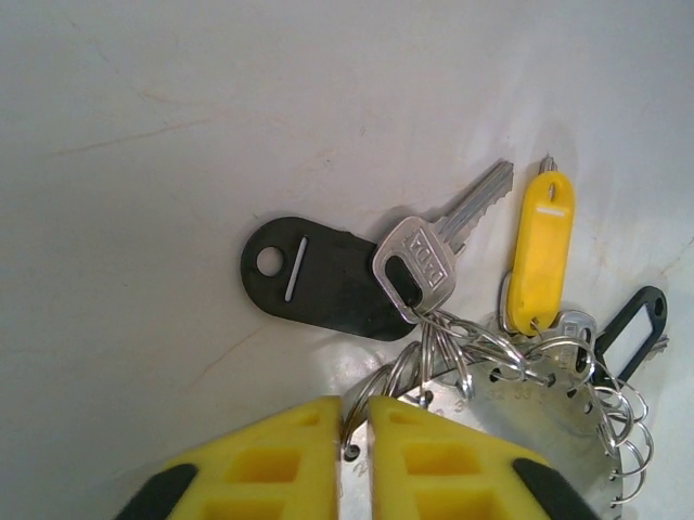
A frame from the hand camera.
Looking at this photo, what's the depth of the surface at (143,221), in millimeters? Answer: 77 mm
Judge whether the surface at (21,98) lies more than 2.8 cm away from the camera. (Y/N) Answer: Y
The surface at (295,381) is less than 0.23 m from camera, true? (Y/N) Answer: Y
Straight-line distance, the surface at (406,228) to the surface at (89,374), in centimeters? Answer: 7.1 cm
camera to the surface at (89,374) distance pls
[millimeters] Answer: 76 mm
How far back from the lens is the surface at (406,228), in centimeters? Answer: 10.0 cm
